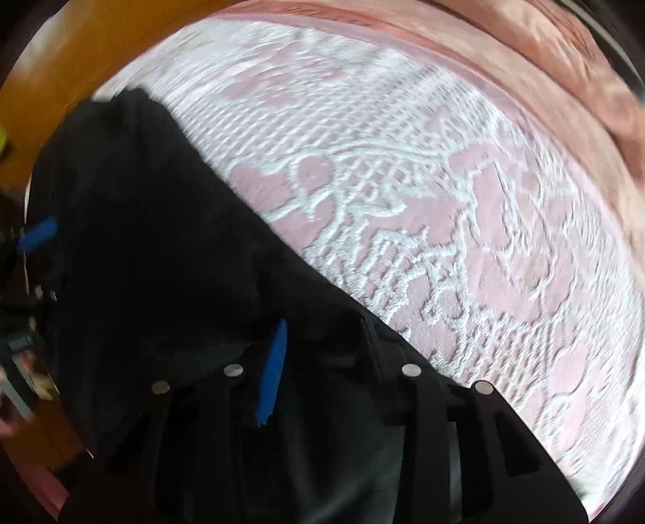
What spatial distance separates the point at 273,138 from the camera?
15.1 centimetres

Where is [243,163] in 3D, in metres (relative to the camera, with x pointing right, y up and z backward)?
(-0.052, 0.066, -0.145)

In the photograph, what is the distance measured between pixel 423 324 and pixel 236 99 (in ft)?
0.719

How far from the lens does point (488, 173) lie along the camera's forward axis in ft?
0.473

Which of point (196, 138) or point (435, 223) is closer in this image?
point (435, 223)

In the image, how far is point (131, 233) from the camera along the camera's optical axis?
0.115 metres

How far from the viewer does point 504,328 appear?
0.115m

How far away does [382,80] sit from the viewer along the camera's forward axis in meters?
0.173

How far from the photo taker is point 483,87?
180 mm

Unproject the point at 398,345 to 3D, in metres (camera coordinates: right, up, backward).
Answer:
(0.027, -0.030, -0.085)

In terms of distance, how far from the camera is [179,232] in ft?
0.385

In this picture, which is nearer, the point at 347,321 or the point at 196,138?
the point at 347,321

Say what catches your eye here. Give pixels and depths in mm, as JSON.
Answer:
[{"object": "pants", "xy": [161, 250], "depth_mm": 113}]

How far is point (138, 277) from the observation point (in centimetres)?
10.9

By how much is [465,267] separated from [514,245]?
0.049 m

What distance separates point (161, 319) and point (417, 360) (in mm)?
119

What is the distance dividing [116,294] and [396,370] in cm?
14.8

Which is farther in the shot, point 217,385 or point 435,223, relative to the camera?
point 435,223
